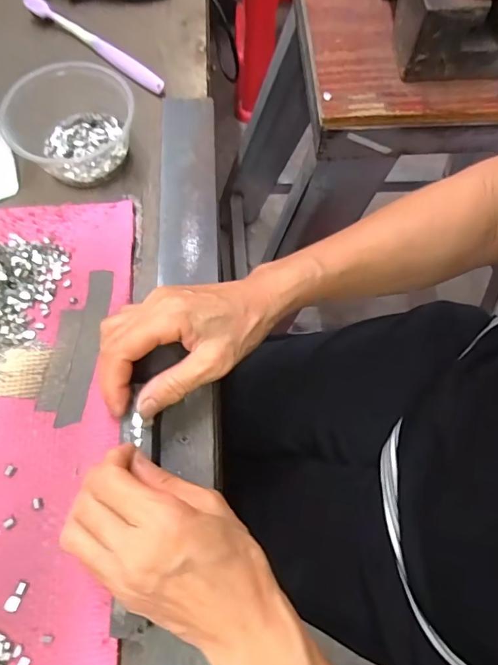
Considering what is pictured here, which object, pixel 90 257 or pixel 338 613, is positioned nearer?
pixel 90 257

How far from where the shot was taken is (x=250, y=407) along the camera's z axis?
49.0 cm

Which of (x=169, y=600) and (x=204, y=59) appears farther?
(x=204, y=59)

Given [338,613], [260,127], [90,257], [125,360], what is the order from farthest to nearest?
[260,127] > [338,613] > [90,257] > [125,360]

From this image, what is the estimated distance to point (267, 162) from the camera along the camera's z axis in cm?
91.1

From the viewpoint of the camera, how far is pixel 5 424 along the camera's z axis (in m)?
0.325

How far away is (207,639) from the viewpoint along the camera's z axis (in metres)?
0.242

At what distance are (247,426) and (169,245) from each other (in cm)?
21.7

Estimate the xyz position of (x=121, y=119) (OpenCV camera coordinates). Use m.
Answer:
(-0.117, -0.194, 0.418)

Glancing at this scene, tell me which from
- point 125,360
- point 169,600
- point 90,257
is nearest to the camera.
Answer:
point 169,600

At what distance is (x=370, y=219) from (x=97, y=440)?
268 mm

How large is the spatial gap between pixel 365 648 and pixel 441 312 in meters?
0.354

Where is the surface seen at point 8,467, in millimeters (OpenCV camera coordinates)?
(-164, 92, 313)

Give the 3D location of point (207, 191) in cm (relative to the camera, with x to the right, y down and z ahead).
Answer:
(-3.7, -12.3, 40.2)

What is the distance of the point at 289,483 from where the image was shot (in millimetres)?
476

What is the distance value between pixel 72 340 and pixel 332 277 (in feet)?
0.657

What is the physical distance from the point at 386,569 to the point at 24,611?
0.306 meters

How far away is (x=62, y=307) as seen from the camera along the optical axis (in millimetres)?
356

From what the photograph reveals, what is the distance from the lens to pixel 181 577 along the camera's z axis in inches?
9.23

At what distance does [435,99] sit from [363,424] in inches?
14.10

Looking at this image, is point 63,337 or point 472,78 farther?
point 472,78

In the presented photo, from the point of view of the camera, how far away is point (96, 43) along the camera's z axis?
18.37 inches

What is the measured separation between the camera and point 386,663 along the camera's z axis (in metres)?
0.442
